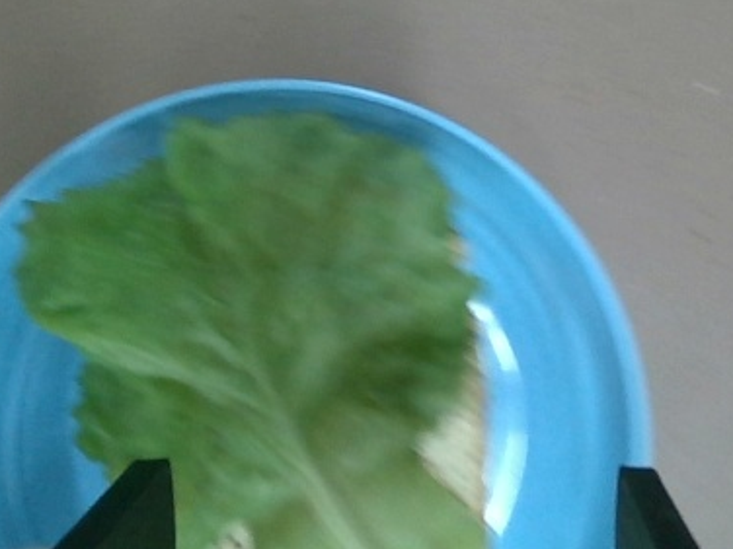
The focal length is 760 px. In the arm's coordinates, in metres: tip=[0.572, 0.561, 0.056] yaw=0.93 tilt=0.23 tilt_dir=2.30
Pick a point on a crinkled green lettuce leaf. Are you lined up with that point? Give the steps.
Crinkled green lettuce leaf: pixel (273, 322)
Spot straight below the gripper: (402, 458)
Error right in the picture ≈ -0.031 m
Error up in the picture ≈ 0.035 m
Picture right, in the arm's axes = (cos(yaw), sin(yaw)) = (cos(0.93), sin(0.93)) = (0.598, 0.802)
Picture up, in the arm's axes = (-sin(yaw), cos(yaw)) = (-0.802, 0.598)
Move = error right × picture right + error up × picture up = -0.031 × (0.598, 0.802) + 0.035 × (-0.802, 0.598) = (-0.047, -0.004) m
Target = tip + move = (0.572, 0.561) + (-0.047, -0.004) = (0.525, 0.557) m
Length of the move = √((-0.047)² + (-0.004)²) = 0.047 m
Lined up (within 0.02 m)? 0.047 ≥ 0.02, so no
